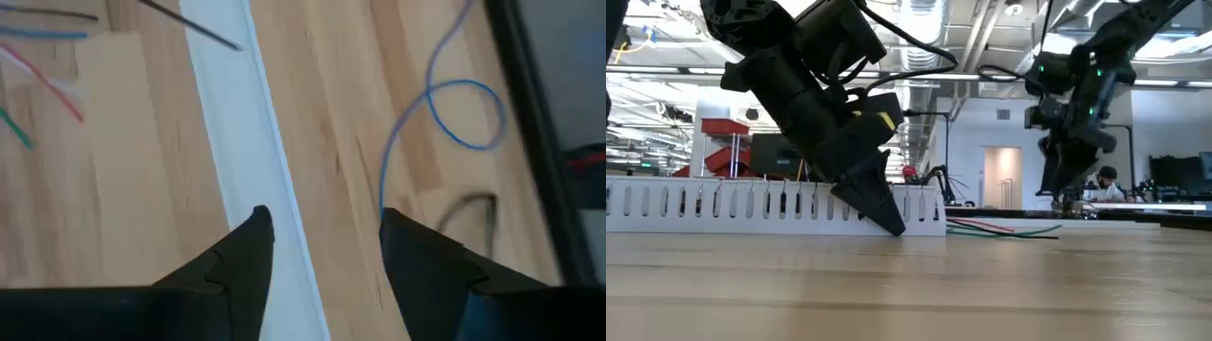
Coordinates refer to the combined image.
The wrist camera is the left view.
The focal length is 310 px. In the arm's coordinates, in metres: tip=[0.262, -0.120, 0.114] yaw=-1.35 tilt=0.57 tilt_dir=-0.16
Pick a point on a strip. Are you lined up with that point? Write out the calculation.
Strip: at (237, 142)
Where the gripper would land: (276, 221)
Gap right in the picture ≈ -0.030 m
Gap up in the picture ≈ 0.058 m
Picture right, in the arm's axes = (cos(yaw), sin(yaw)) = (cos(-1.35), sin(-1.35)) = (0.219, -0.976)
Picture up, in the arm's axes = (-sin(yaw), cos(yaw)) = (0.976, 0.219)
Move = gap right * picture right + gap up * picture up = -0.030 * (0.219, -0.976) + 0.058 * (0.976, 0.219) = (0.050, 0.042) m
Target = tip + move = (0.262, -0.120) + (0.050, 0.042) = (0.312, -0.078) m
Length of the move = sqrt(0.050^2 + 0.042^2) = 0.065 m
Lined up (within 0.02 m)? 0.065 >= 0.02, so no
